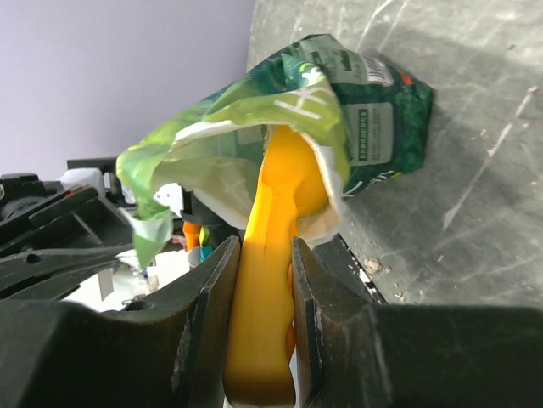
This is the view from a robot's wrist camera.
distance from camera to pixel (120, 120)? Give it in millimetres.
~649 millimetres
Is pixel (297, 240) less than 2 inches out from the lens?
no
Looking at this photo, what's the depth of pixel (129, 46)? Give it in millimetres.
~577 millimetres
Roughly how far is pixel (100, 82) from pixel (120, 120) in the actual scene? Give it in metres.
~0.078 metres
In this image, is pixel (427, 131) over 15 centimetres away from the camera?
yes
